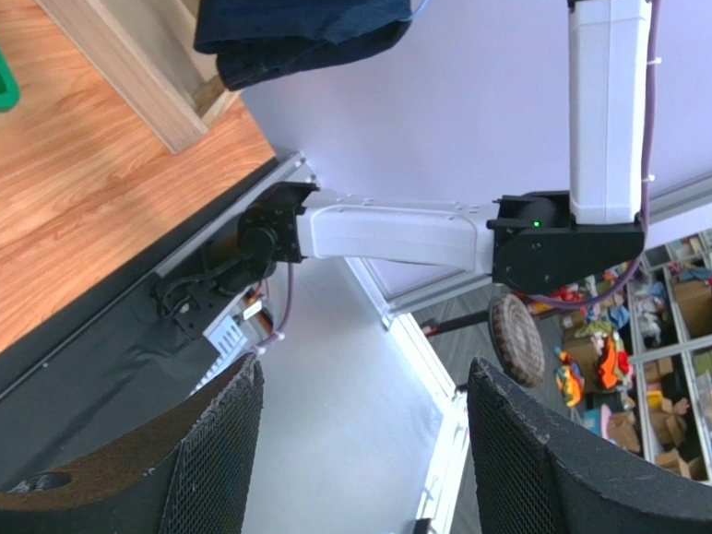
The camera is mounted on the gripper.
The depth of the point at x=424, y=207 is 57.4 centimetres.
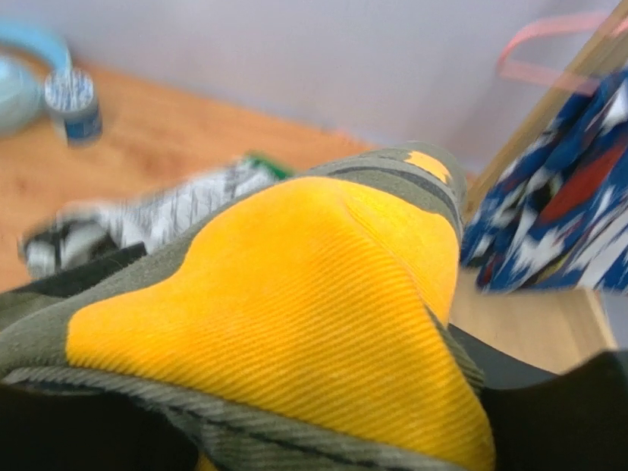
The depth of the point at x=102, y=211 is 33.9 centimetres.
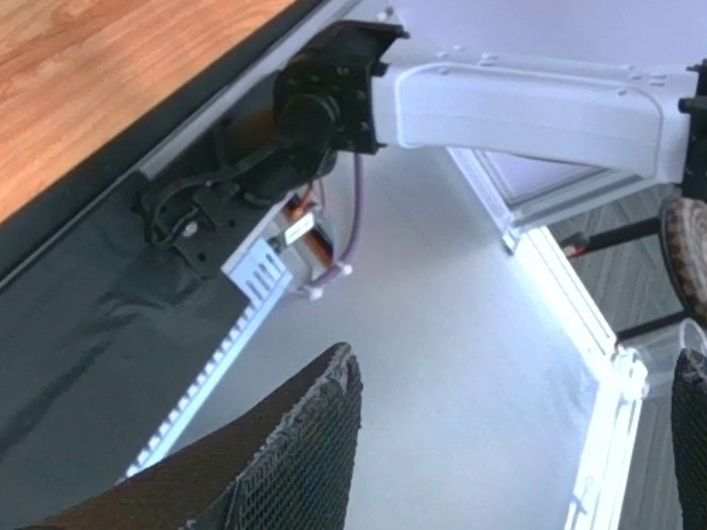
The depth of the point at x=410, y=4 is 89.6 centimetres.
